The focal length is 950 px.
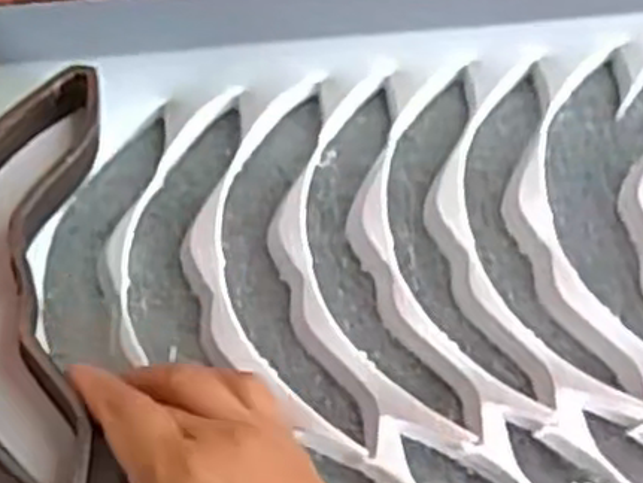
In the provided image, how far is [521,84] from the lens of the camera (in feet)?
1.769

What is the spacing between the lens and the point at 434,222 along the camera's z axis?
0.491 meters

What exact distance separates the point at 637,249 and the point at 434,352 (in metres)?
0.121

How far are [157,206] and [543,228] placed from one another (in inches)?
7.48

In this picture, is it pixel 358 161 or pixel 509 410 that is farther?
pixel 358 161

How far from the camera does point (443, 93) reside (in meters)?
0.526

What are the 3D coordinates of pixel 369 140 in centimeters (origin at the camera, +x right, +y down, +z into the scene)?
(2.4, -5.3, 50.9)

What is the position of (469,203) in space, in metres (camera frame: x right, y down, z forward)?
(0.073, -0.019, 0.501)

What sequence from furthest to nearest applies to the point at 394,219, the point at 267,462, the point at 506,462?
the point at 394,219 > the point at 506,462 > the point at 267,462

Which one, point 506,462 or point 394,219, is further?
point 394,219

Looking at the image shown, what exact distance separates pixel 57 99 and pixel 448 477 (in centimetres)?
25.2

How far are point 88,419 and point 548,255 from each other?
0.795ft

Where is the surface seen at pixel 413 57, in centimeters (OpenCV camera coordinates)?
(4.8, -9.9, 52.4)

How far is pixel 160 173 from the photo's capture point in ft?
1.583

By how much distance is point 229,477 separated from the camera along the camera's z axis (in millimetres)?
337

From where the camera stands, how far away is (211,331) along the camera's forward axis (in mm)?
444

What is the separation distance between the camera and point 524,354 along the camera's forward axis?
0.462 meters

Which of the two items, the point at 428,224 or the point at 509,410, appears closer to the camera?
the point at 509,410

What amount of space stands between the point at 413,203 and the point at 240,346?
0.124 meters

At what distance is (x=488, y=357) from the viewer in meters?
0.468

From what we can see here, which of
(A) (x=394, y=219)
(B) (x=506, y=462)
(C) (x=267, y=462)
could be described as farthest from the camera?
(A) (x=394, y=219)

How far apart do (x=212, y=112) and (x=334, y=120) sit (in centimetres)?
6.4

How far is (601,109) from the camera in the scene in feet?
1.766
